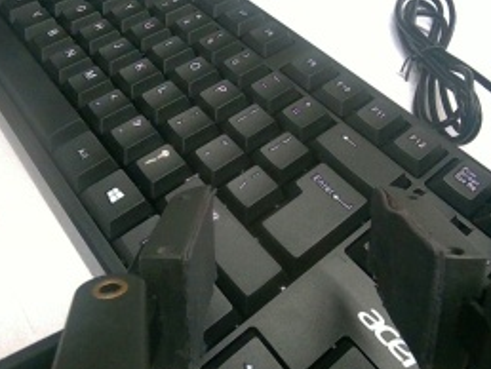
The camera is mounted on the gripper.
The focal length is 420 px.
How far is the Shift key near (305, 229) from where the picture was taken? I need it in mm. 133 millimetres, roughly.
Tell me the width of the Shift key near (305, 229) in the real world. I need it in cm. About 2.0 centimetres.
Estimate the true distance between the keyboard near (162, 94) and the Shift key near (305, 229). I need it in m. My estimate is 0.081 metres.
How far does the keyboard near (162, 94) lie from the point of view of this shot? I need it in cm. 16.6 centimetres from the camera.
